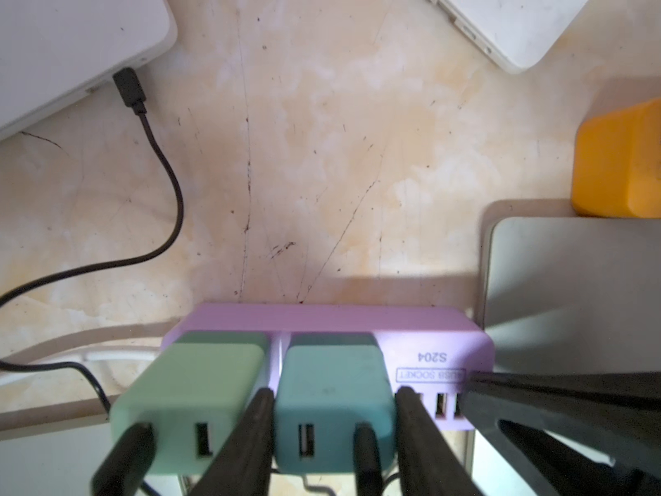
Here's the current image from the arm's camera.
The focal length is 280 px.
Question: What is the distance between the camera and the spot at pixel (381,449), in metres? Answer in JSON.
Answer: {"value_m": 0.086}

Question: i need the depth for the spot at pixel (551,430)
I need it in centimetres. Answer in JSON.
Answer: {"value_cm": 10.5}

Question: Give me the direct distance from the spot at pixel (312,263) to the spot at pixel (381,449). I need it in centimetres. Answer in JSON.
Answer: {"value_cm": 9.2}

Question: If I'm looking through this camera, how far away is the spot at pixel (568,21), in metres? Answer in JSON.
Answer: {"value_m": 0.129}

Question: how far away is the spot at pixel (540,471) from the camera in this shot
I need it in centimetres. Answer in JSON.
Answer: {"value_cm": 11.2}

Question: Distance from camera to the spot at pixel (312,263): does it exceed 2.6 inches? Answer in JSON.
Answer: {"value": true}

